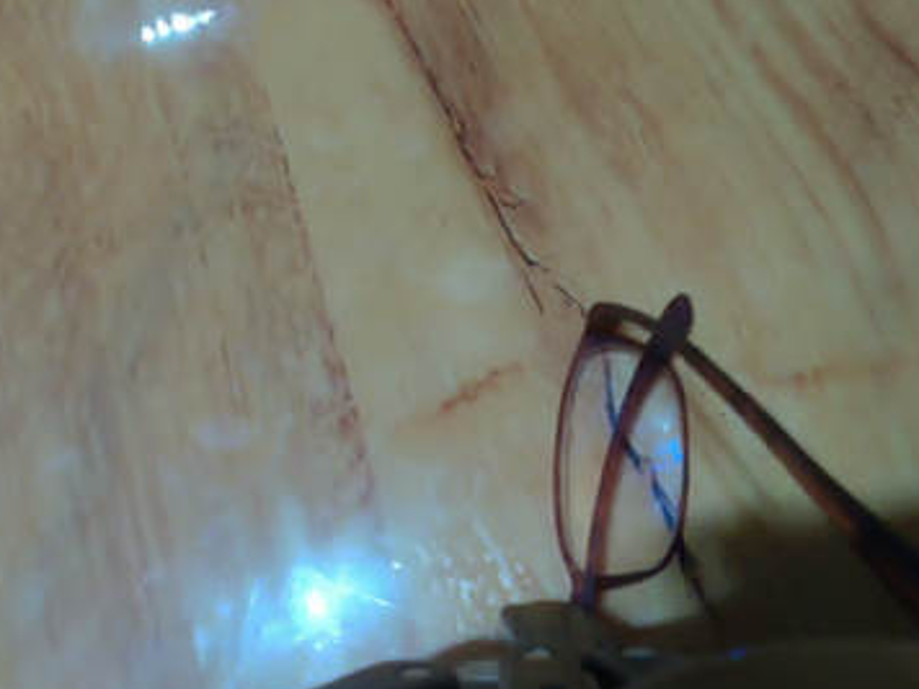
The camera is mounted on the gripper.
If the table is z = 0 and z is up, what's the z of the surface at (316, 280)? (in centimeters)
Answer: 0.0
